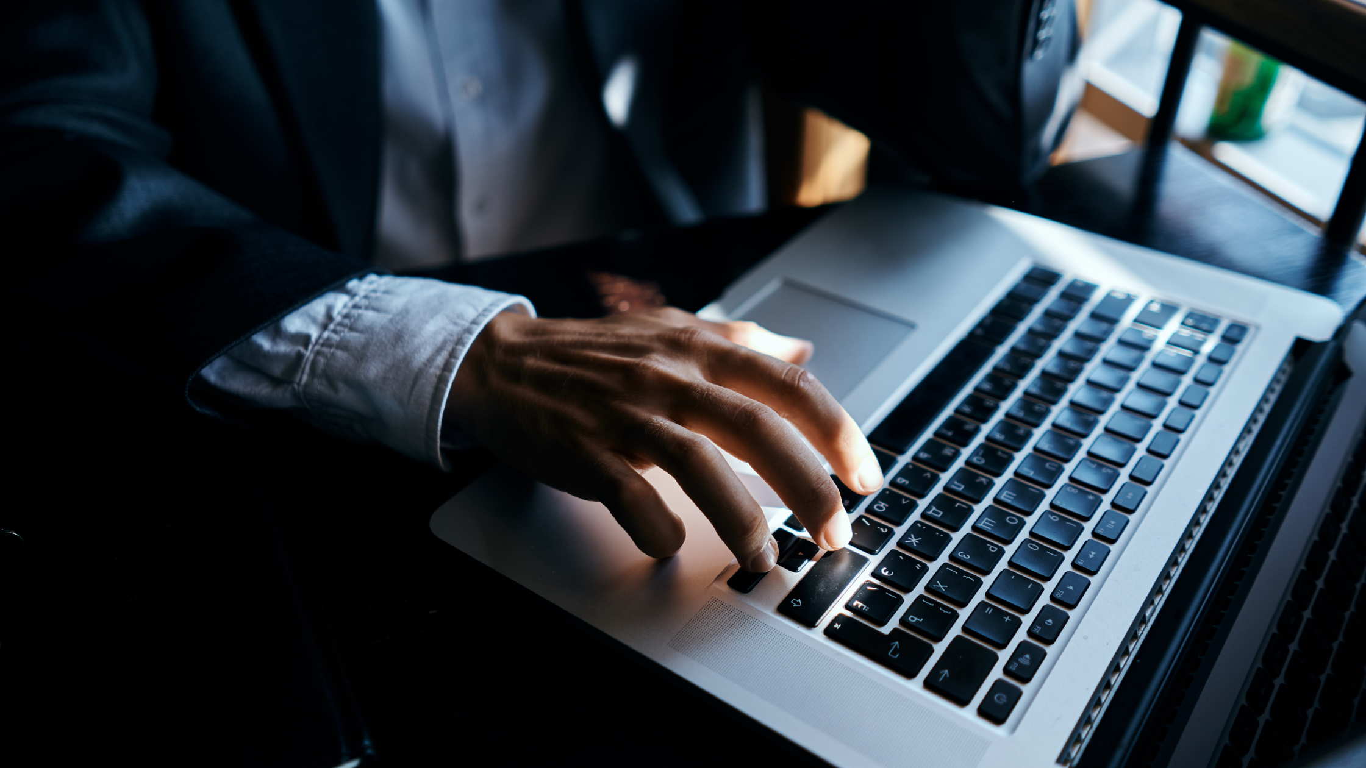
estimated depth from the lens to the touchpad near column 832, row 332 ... 46cm.
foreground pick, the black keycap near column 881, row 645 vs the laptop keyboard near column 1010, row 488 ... The black keycap.
